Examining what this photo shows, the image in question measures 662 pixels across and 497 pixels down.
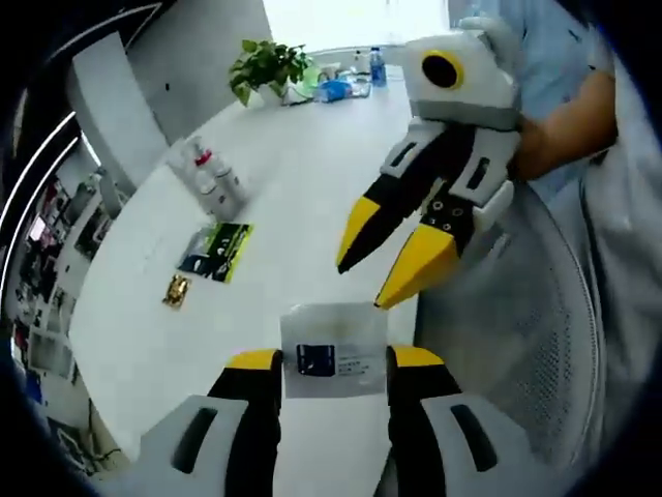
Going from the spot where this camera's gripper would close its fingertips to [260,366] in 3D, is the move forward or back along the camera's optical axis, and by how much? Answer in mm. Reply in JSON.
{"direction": "back", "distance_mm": 41}

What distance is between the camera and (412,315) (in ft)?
0.793

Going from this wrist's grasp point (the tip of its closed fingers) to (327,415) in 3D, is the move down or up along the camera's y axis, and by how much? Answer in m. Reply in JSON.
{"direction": "down", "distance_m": 0.134}

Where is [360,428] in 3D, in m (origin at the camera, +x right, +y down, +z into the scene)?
(0.028, 0.194, 0.177)

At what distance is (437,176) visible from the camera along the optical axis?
5.44 inches

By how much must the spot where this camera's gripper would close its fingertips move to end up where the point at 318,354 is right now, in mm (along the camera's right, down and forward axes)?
(-7, 11, -7)

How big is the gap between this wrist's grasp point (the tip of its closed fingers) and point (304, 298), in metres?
0.161

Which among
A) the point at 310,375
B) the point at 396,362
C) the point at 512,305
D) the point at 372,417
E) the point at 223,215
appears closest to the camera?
the point at 396,362

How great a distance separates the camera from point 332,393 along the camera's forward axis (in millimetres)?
116

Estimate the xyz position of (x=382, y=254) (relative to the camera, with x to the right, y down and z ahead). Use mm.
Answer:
(65, 8, 298)

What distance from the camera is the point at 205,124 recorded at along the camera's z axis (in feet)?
3.301

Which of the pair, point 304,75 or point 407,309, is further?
point 304,75

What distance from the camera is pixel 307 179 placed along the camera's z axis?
1.399ft

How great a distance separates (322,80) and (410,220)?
0.993m

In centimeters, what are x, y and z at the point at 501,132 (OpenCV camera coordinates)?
(10.1, -7.1, 9.0)

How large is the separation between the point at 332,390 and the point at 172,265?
41.7 centimetres

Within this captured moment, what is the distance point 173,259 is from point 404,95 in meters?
0.933

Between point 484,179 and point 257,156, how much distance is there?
0.573 meters

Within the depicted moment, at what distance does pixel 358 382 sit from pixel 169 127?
3846 mm

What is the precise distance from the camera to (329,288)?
0.927 ft

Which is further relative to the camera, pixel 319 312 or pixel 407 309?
pixel 407 309

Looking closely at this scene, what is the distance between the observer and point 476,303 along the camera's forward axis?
22.8 centimetres

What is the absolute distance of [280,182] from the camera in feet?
1.432

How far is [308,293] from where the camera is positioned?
283 mm

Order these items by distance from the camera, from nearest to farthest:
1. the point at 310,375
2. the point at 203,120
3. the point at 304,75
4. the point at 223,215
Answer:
the point at 310,375 → the point at 223,215 → the point at 304,75 → the point at 203,120

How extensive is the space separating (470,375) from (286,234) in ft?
1.087

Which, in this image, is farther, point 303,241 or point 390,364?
point 303,241
